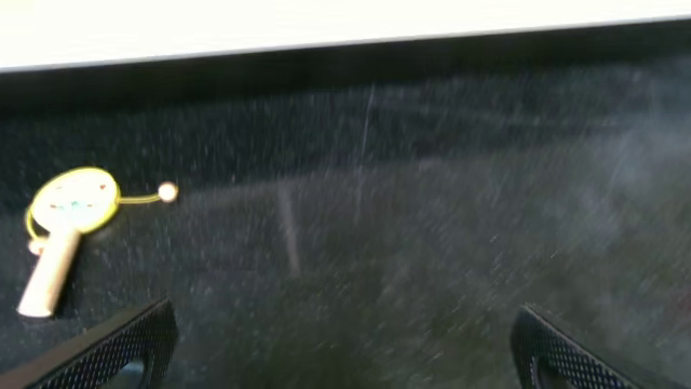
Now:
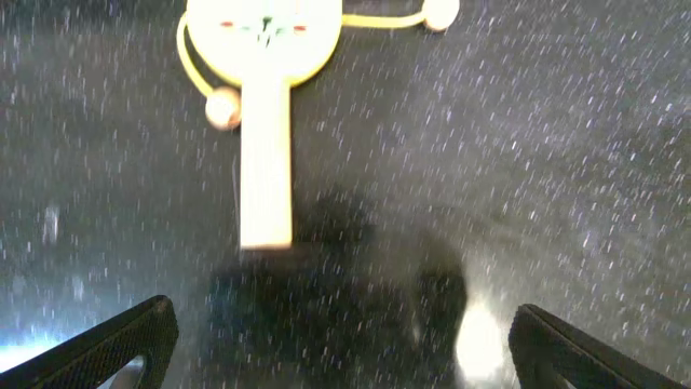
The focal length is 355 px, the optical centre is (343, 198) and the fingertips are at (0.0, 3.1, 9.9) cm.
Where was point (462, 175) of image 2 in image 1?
[171, 272]
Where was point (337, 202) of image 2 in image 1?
[95, 292]
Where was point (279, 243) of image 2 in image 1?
[44, 314]
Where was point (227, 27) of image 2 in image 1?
[53, 208]
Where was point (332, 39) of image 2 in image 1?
[107, 210]
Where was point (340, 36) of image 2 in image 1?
[119, 208]
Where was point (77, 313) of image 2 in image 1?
out of view
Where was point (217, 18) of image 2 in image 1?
[48, 203]
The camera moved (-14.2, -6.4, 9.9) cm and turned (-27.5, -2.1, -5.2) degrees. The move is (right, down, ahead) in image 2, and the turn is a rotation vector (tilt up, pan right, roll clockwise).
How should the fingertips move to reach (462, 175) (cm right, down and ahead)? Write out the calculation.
Match in image 1: (171, 272)
Lens distortion: small
Corrected for the turn = (171, 272) rotated by (27.5, 2.1, 5.2) degrees = (184, 83)
Parallax in x = 184 - 462 = -278 px
Pixels from centre = 184 - 343 = -159 px
Depth = (focal length * move right - pixels from centre * move ahead) / parallax = (355 * (-14.2) - (-159) * 9.9) / (-278) = (-5041 - (-1574.1)) / (-278) = -3466.9 / (-278) = 12.5 cm
Right of the camera = (x - centre x) * depth / focal length = (462 - 343) * 12.5 / 355 = 4.2 cm
Down from the camera = (y - centre y) * depth / focal length = (175 - 198) * 12.5 / 355 = -0.8 cm
Offset = (right, down, depth) - fingertips = (4.2, -0.8, 12.5) - (0.0, 3.1, 9.9) = (4.2, -3.9, 2.6) cm
Between the fingers? no
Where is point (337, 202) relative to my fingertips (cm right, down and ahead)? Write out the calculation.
Match in image 1: (95, 292)
Lens distortion: small
Corrected for the turn = (95, 292) rotated by (27.5, 2.1, 5.2) degrees = (113, 96)
Parallax in x = 113 - 337 = -224 px
Pixels from centre = 113 - 343 = -230 px
Depth = (focal length * move right - pixels from centre * move ahead) / parallax = (355 * (-14.2) - (-230) * 9.9) / (-224) = (-5041 - (-2277)) / (-224) = -2764 / (-224) = 12.3 cm
Right of the camera = (x - centre x) * depth / focal length = (337 - 343) * 12.3 / 355 = -0.2 cm
Down from the camera = (y - centre y) * depth / focal length = (202 - 198) * 12.3 / 355 = 0.1 cm
Offset = (right, down, depth) - fingertips = (-0.2, 0.1, 12.3) - (0.0, 3.1, 9.9) = (-0.2, -3.0, 2.4) cm
Between the fingers? no
